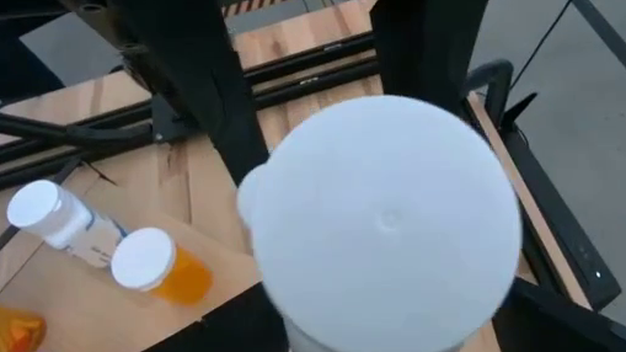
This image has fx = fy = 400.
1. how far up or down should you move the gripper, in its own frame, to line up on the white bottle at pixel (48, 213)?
1.7 inches down
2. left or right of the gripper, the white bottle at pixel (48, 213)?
left
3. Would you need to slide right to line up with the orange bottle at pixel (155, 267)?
no
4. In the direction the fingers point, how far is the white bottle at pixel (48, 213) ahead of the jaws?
around 6.7 inches
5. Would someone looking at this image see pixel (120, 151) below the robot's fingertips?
no
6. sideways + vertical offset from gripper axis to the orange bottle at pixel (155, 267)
5.9 inches left and 2.9 inches down
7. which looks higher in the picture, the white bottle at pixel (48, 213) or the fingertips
the white bottle at pixel (48, 213)
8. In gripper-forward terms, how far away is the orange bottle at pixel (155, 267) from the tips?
around 5.8 inches
